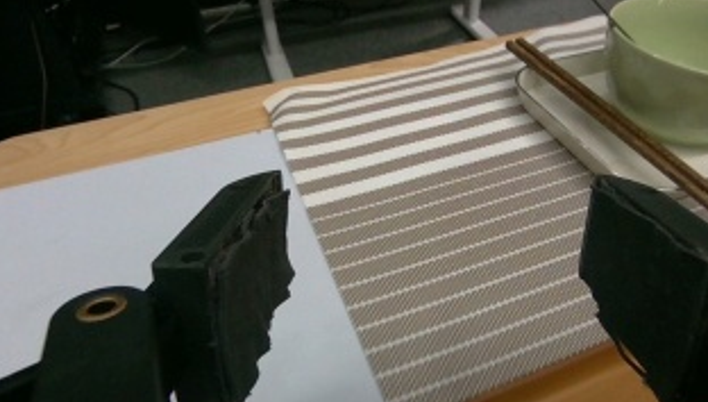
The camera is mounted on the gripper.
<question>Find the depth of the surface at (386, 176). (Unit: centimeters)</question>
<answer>Approximately 29.9 cm</answer>
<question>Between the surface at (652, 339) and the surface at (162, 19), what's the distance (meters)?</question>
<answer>Approximately 1.729 m</answer>
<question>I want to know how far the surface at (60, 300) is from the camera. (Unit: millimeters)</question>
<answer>Approximately 243 mm</answer>
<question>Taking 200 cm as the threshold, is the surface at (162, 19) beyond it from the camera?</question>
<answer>No</answer>
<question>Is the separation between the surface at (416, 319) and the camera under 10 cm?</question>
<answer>No</answer>
